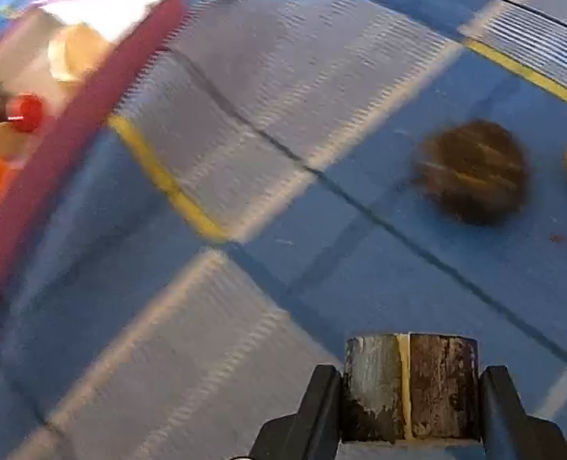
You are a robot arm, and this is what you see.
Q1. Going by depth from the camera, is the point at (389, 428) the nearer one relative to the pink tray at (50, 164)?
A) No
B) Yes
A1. B

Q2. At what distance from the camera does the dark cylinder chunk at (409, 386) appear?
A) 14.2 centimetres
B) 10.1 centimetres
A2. B

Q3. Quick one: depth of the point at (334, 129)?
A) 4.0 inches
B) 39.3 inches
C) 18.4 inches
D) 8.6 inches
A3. D

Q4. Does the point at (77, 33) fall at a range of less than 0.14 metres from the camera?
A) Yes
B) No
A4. B

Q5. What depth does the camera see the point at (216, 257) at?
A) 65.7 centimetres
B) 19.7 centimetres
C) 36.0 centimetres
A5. B

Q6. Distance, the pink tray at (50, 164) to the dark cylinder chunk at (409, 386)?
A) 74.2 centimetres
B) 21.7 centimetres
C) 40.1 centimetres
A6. B

